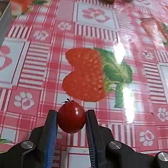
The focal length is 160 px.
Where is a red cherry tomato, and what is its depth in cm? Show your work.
Position in the image: (71, 120)
Edges: (60, 106), (82, 128)
Apparent span = √((82 − 60)² + (128 − 106)²) = 31 px
True span ≈ 2.3 cm
Distance = focal length × true span / apparent span = 160 × 2.3 / 31 = 11.9 cm
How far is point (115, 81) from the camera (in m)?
0.180
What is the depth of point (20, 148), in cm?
7.3
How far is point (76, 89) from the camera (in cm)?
16.6
